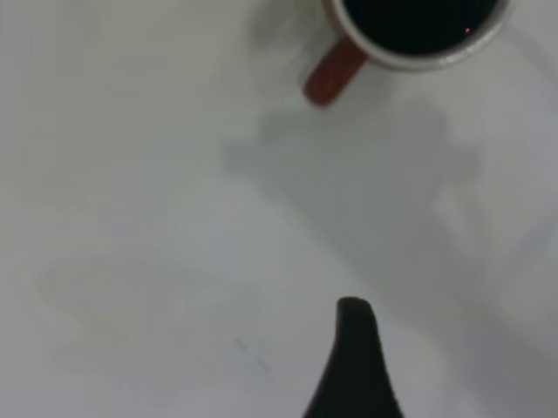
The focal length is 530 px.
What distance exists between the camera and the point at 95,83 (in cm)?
40.3

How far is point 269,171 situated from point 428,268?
14.3cm

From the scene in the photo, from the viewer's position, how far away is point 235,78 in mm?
388

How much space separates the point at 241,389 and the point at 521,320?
238 mm

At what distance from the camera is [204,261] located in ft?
1.432

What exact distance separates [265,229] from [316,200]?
0.156ft

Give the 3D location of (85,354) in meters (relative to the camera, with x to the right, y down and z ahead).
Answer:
(-0.177, 0.125, 0.480)

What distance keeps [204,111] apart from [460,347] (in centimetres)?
27.4

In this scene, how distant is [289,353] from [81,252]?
0.193m

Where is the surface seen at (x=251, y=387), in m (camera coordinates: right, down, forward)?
(-0.029, 0.150, 0.468)

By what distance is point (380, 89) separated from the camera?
14.76 inches

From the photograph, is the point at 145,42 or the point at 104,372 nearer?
the point at 145,42

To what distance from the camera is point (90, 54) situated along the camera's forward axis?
39.6 cm

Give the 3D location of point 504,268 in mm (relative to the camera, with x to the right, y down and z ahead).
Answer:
(165, 40, 405)

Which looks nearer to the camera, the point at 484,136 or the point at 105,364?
the point at 484,136

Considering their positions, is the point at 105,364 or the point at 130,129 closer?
the point at 130,129

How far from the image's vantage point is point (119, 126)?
41.1 cm

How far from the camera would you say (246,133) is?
0.400 meters

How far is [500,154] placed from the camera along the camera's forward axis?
37.8cm

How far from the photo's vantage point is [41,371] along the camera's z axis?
1.624ft

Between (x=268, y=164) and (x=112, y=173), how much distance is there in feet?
0.410
